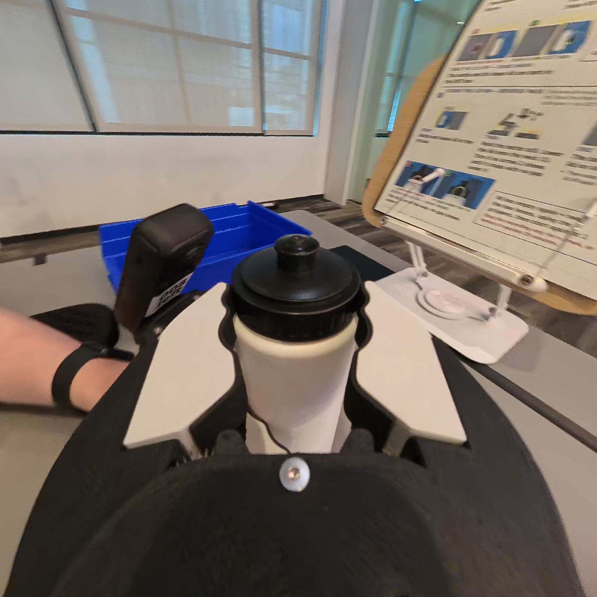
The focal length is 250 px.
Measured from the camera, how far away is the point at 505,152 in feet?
0.948

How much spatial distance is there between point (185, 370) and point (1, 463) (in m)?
0.309

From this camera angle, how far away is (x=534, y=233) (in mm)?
269

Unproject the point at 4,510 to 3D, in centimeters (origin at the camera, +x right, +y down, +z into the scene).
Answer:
(-23.8, 17.1, 20.6)

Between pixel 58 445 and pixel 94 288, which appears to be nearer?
pixel 58 445

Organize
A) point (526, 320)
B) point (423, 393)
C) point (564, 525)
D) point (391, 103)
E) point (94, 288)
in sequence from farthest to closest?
point (391, 103), point (526, 320), point (94, 288), point (564, 525), point (423, 393)

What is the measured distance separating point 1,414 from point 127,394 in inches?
13.40

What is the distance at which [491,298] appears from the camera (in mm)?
1787

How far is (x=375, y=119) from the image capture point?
3.058 meters

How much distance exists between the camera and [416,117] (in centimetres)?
36.7

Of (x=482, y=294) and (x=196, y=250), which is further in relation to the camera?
(x=482, y=294)

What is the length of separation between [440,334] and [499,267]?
144 mm

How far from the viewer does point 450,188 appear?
1.088 ft

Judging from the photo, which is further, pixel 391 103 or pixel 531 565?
pixel 391 103

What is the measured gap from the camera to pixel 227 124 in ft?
8.511

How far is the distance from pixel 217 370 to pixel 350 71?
3.703m

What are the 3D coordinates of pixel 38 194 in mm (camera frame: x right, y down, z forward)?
(-2073, -829, 2023)

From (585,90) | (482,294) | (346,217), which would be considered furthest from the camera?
(346,217)

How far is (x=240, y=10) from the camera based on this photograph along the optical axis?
221.5cm

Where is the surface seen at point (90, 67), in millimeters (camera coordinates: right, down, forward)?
(-1555, -1734, 1893)

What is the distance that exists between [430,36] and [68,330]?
17.068 feet

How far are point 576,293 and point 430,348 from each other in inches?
11.04

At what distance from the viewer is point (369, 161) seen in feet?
10.979
